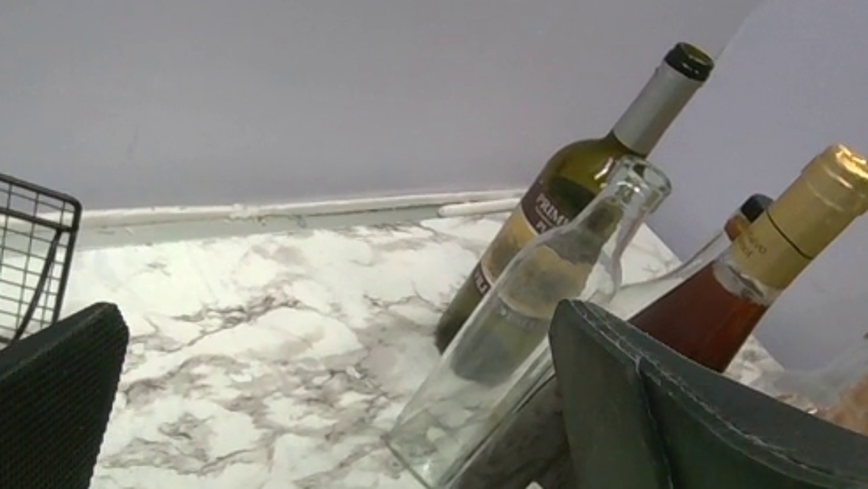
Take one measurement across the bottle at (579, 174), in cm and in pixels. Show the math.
Physical size ≈ 25.0 cm
Edge pixels: (457, 292), (704, 55)
Apparent size = sqrt((704 - 457)^2 + (292 - 55)^2) = 342 px
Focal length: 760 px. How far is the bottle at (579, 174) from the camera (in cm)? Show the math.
Depth = focal length * physical size / apparent size = 760 * 25.0 / 342 = 55.6 cm
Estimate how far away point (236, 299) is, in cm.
56.6
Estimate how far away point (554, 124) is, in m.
0.811
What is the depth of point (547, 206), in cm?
51.4
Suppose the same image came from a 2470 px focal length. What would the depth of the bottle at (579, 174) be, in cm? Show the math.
Depth = focal length * physical size / apparent size = 2470 * 25.0 / 342 = 180.6 cm
